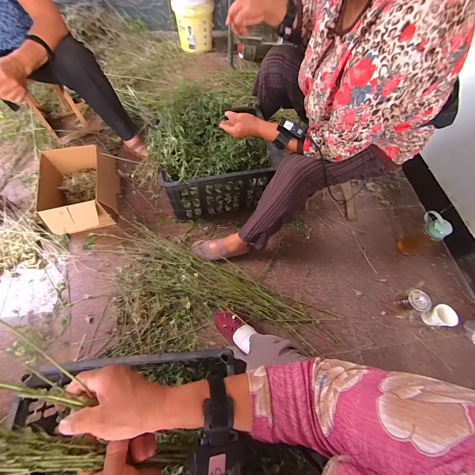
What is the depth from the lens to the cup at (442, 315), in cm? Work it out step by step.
Edges: (420, 315), (458, 316)
Actual size parallel to the image plane ≈ 13.8 cm
Size in pixels = √((458 − 420)² + (316 − 315)²) = 38 px
Focal length ≈ 230 px
Depth = focal length × actual size ÷ size in pixels = 230 × 13.8 ÷ 38 = 83.5 cm
